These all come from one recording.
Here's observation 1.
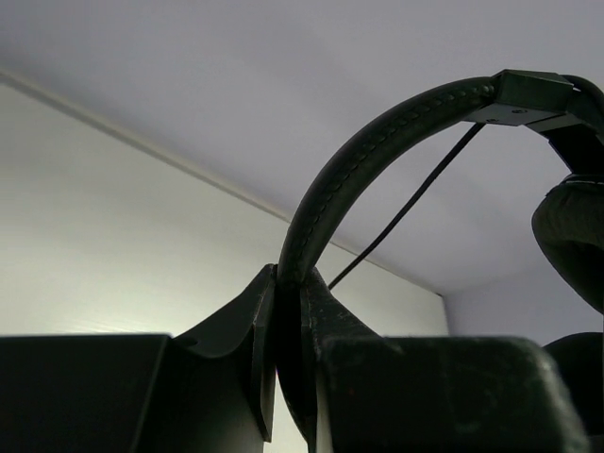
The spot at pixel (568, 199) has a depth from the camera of 13.8 cm.
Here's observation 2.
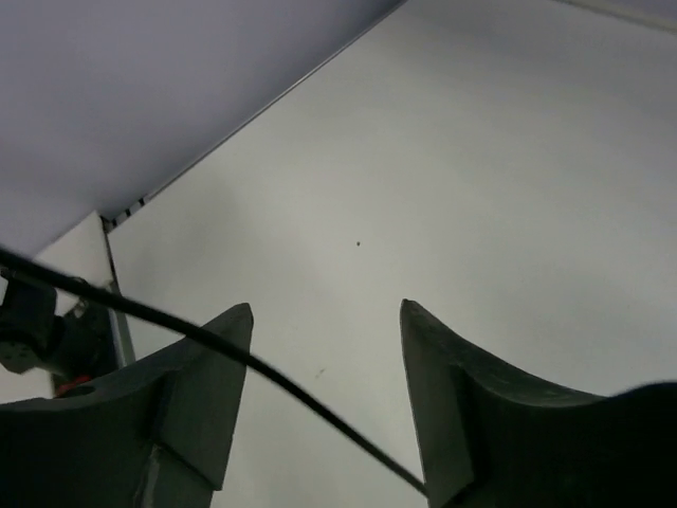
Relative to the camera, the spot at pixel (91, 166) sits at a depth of 67.3 cm.
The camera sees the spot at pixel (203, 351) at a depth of 9.8 cm.
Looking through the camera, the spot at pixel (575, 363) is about 31.9 cm away.
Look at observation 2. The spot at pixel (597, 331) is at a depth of 32.4 cm.
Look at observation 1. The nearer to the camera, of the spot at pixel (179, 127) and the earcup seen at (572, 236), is the earcup seen at (572, 236).
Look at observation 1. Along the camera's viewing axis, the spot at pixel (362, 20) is 39.9 cm out.
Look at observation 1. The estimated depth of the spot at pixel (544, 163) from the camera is 59.0 cm.
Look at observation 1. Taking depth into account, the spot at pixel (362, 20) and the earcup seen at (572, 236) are 34.9 cm apart.
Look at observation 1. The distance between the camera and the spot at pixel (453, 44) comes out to 42.2 cm.
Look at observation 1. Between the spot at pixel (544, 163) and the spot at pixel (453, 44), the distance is 29.2 cm.
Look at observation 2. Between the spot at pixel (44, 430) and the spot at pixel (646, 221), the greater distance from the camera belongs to the spot at pixel (646, 221).
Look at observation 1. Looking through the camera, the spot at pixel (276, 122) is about 52.6 cm away.
